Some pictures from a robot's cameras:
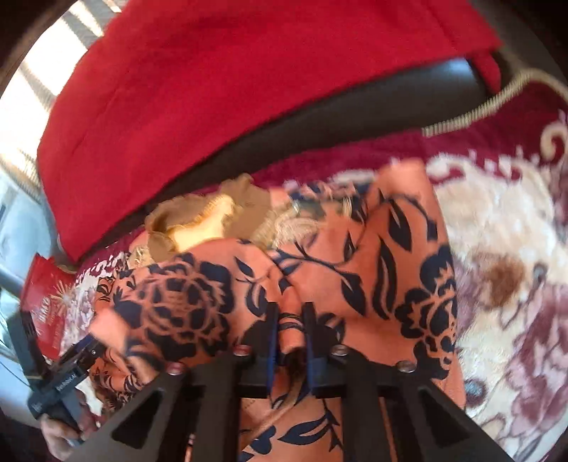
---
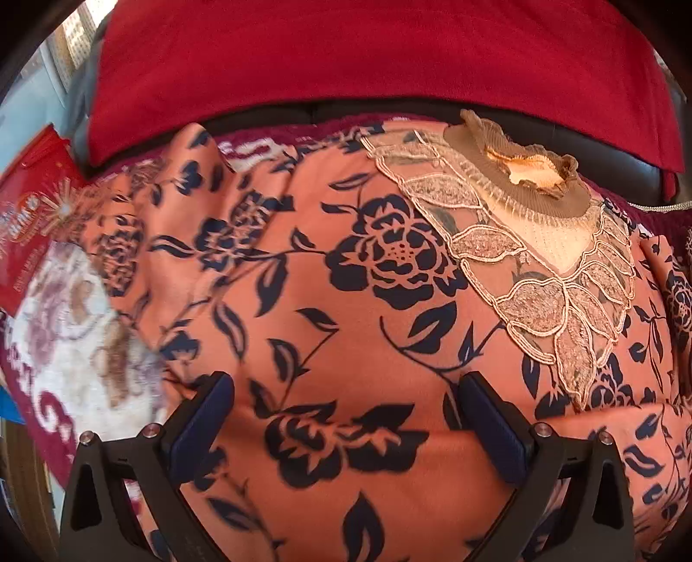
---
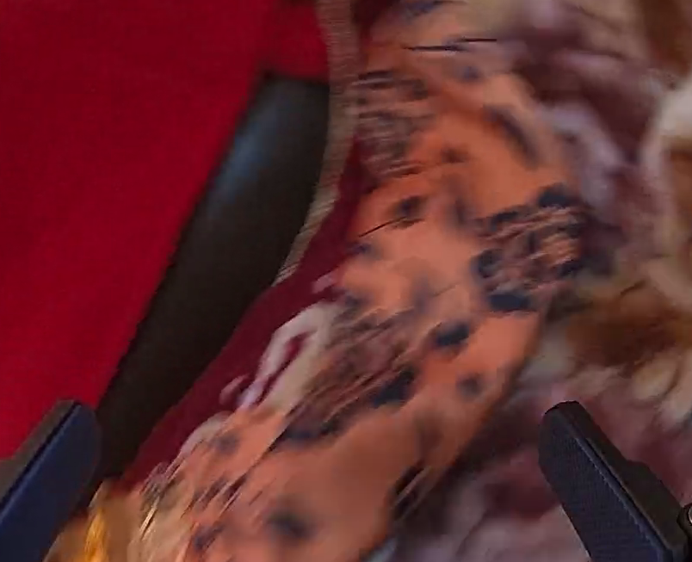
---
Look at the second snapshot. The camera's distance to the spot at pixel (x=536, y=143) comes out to twenty-two centimetres.
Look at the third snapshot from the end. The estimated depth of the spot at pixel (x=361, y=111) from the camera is twenty-two centimetres.
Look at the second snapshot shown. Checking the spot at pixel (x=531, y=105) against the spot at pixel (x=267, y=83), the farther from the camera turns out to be the spot at pixel (x=267, y=83).
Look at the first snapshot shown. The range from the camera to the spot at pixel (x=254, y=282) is thirteen centimetres.
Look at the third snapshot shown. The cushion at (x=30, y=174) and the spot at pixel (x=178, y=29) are twenty centimetres apart.
